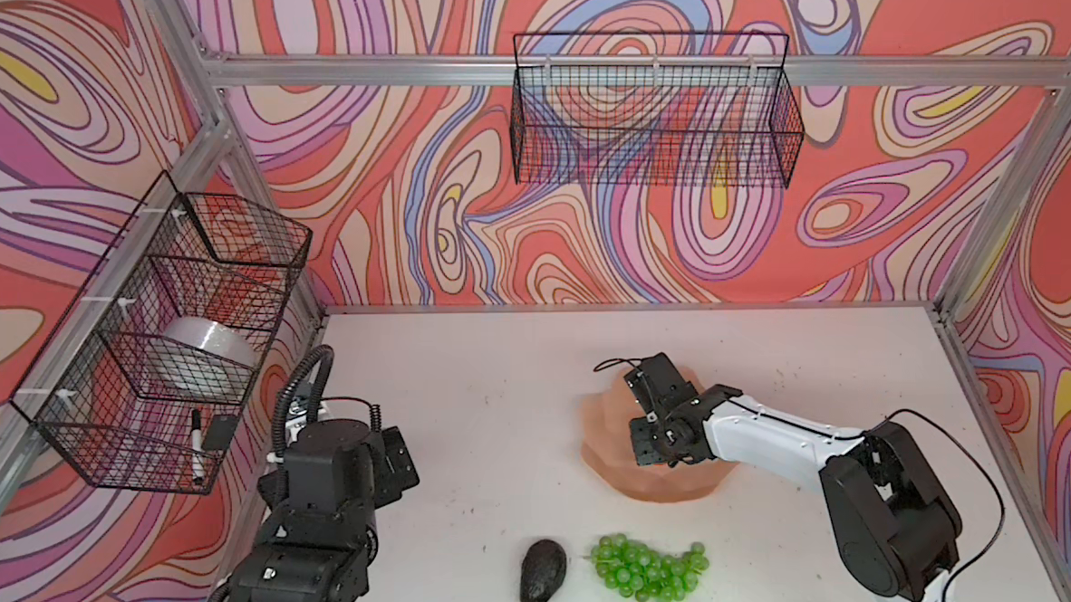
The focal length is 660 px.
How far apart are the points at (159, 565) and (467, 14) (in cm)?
81.8
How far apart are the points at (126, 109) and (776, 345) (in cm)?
100.6
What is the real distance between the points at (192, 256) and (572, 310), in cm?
65.3
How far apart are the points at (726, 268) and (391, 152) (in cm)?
60.7
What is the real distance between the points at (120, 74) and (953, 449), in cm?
99.0
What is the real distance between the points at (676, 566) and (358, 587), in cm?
46.2
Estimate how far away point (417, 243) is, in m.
1.16
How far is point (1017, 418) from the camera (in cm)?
108.7
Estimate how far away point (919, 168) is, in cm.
107.6
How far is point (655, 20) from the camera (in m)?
0.90
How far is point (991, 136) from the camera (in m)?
1.02
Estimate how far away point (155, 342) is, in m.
0.70
